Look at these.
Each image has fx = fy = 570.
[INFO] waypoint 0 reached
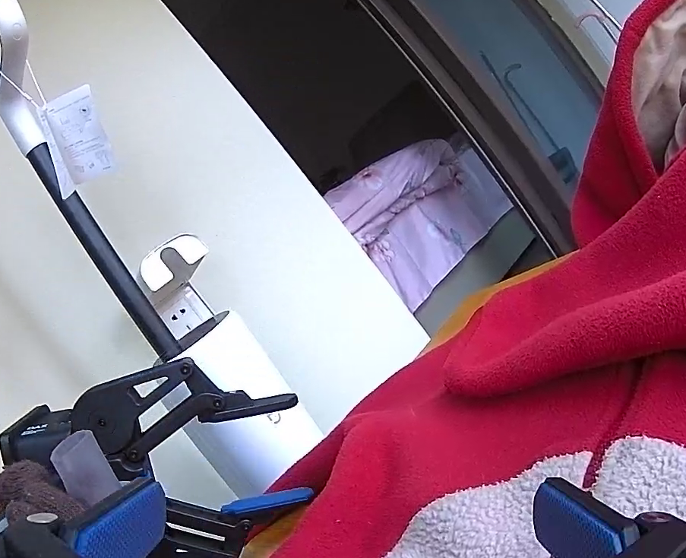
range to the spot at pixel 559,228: 167 cm
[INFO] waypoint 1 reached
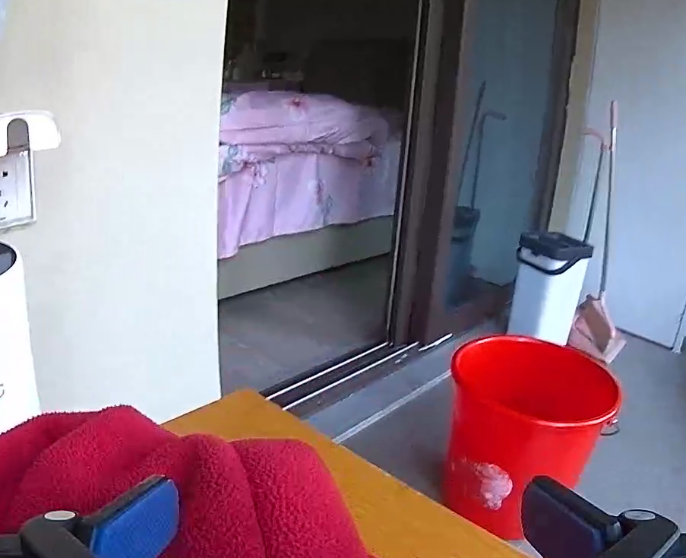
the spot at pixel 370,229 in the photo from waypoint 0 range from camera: 197 cm
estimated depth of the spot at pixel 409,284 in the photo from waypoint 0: 203 cm
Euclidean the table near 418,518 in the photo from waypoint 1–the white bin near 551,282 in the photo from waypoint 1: 150 cm
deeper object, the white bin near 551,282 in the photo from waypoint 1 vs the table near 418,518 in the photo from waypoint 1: The white bin
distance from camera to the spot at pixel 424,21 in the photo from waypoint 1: 145 cm
